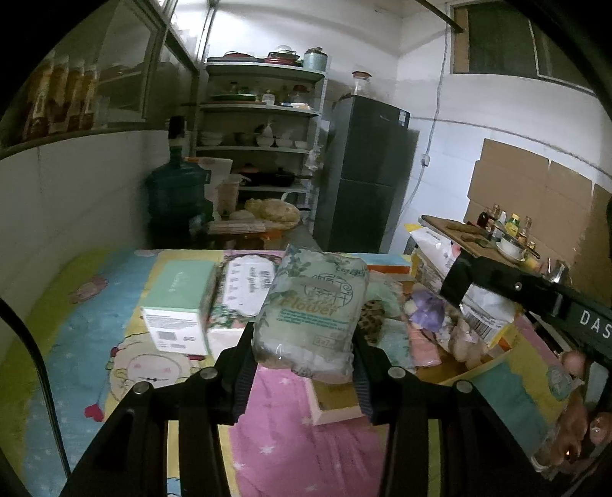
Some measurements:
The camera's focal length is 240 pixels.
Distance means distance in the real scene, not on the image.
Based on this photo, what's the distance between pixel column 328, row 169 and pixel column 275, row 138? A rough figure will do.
2ft
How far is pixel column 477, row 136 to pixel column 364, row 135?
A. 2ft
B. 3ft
B. 3ft
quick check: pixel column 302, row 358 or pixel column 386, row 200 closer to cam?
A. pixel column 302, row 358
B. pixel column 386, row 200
A. pixel column 302, row 358
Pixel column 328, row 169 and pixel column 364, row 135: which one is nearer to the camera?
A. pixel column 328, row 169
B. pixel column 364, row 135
B. pixel column 364, row 135
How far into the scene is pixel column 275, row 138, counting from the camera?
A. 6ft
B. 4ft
A. 6ft
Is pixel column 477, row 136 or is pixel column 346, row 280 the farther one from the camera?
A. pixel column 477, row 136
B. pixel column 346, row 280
A. pixel column 477, row 136
